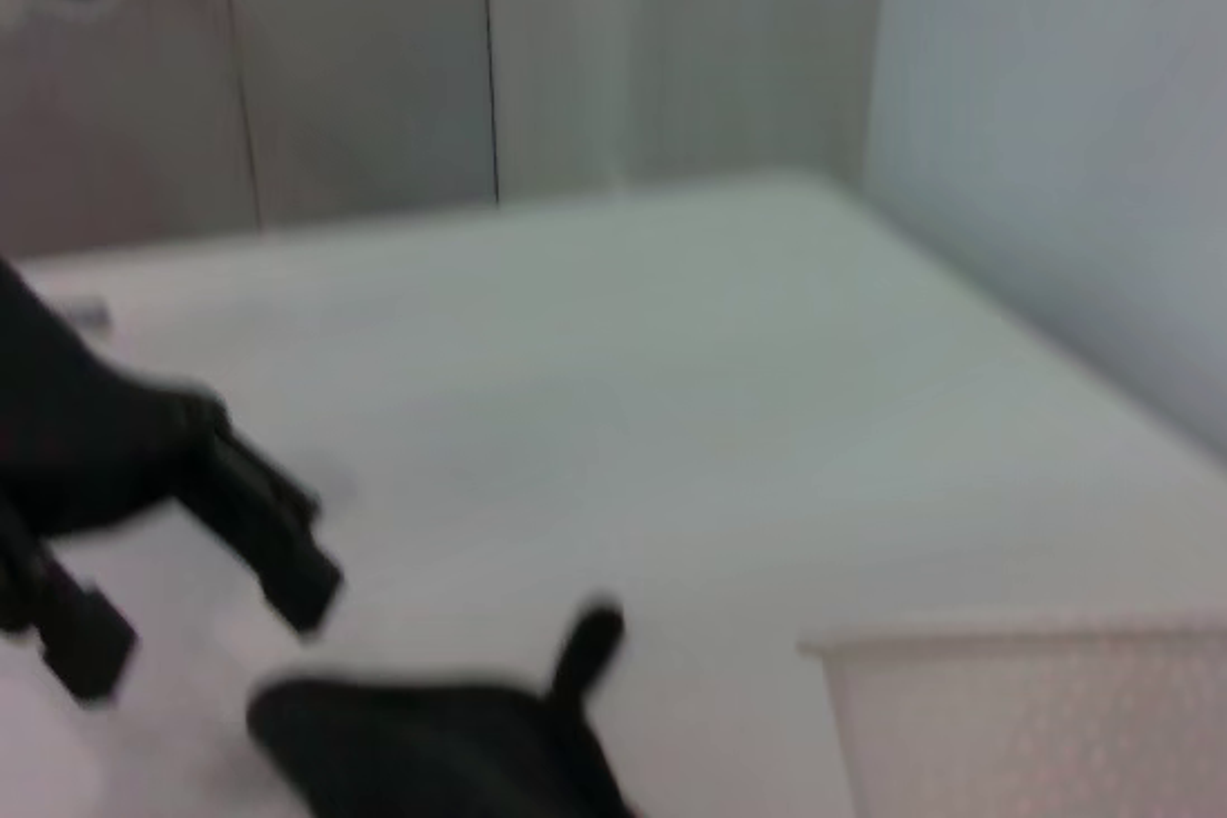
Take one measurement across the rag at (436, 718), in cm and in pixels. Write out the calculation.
True size ~ 9.5 cm
Opposite edges: (249, 730), (584, 710)
Size in pixels = sqrt((584 - 249)**2 + (730 - 710)**2) = 336 px
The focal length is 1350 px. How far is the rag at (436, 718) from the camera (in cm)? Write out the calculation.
Depth = focal length * true size / size in pixels = 1350 * 9.5 / 336 = 38.2 cm
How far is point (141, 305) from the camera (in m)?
0.66
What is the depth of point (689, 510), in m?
0.53
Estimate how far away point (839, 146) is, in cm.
116.2
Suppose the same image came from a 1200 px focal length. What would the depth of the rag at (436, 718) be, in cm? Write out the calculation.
Depth = focal length * true size / size in pixels = 1200 * 9.5 / 336 = 33.9 cm
